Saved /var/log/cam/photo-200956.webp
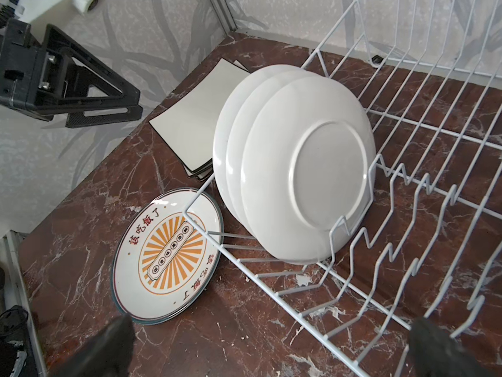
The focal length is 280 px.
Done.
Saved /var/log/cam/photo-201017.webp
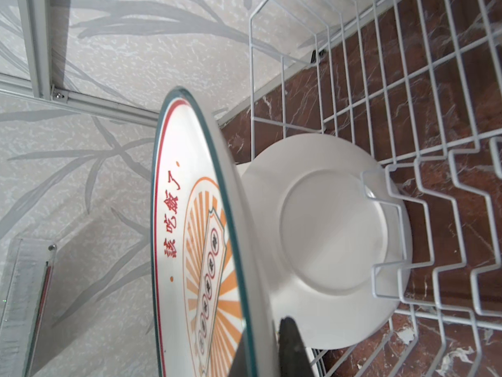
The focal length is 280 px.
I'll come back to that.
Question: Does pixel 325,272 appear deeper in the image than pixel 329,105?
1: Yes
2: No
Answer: 2

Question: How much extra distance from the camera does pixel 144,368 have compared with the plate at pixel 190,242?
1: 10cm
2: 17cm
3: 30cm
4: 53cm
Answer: 4

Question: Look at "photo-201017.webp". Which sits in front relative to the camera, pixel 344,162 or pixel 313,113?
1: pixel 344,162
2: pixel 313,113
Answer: 1

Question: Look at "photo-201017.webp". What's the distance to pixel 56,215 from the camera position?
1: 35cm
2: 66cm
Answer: 2

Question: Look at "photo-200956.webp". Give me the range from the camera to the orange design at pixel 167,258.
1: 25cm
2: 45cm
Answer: 2

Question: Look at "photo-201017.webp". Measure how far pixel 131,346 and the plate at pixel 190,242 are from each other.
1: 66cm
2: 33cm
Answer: 1

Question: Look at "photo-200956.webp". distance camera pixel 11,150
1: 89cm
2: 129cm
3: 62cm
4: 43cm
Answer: 3

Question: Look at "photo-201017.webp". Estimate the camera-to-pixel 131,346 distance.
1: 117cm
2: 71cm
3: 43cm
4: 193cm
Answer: 2

